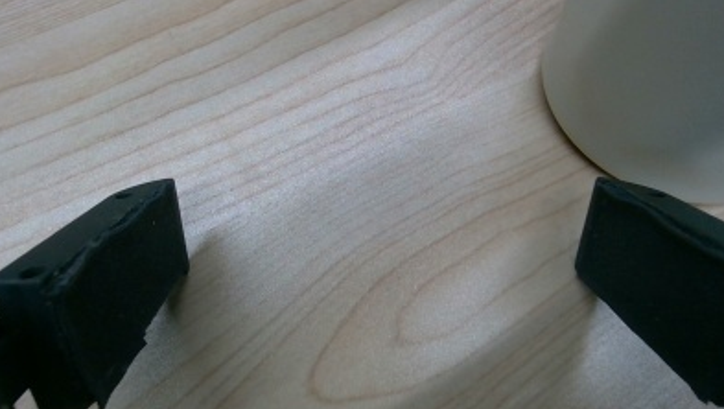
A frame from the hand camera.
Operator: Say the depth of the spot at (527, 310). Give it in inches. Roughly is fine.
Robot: around 4 in
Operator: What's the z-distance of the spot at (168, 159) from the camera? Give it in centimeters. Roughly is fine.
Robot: around 11 cm
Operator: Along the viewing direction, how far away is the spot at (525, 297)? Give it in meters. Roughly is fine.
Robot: around 0.09 m
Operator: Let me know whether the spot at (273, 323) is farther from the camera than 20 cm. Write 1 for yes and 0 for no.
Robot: 0
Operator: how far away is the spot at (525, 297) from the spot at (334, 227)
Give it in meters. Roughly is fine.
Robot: around 0.05 m
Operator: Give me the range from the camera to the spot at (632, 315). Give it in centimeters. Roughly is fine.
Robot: around 7 cm
